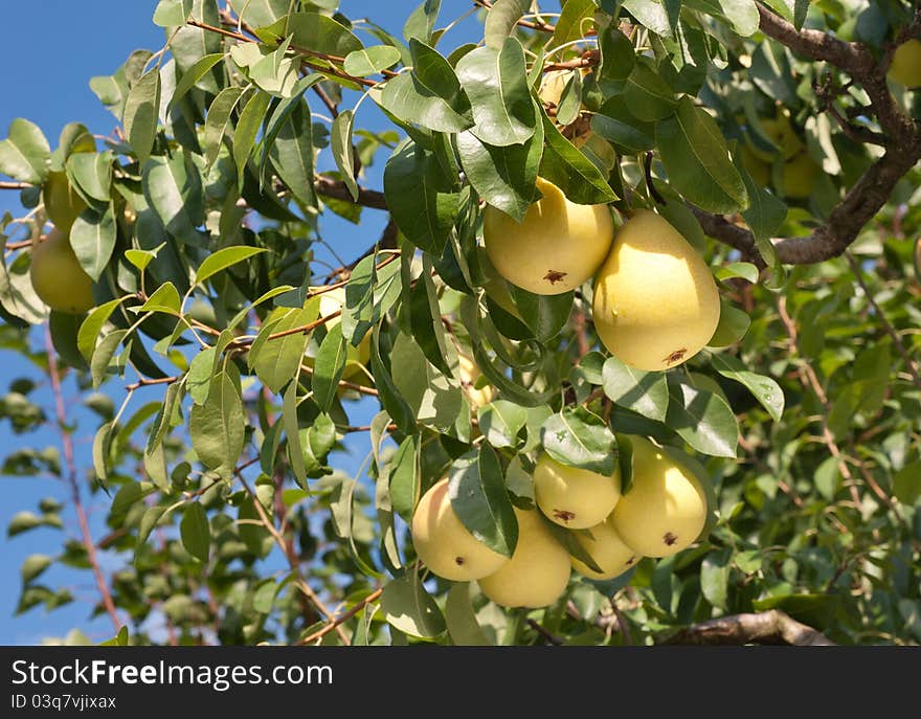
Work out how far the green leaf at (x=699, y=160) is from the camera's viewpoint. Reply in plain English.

The photo places the green leaf at (x=699, y=160) at a depth of 81.2 cm.

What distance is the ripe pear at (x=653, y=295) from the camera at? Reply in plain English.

From the lens, the ripe pear at (x=653, y=295) is about 82.5 cm away.

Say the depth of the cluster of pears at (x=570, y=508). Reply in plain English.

In camera coordinates, the cluster of pears at (x=570, y=508) has a depth of 93.6 cm.

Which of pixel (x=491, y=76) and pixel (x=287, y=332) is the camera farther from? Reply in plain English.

Comparing pixel (x=287, y=332) and pixel (x=491, y=76), the more distant object is pixel (x=287, y=332).

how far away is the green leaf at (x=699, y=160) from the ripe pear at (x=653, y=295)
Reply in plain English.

Going straight from the ripe pear at (x=653, y=295) to the green leaf at (x=699, y=160) covers 7.2 cm.

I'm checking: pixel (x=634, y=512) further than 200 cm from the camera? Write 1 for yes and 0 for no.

0

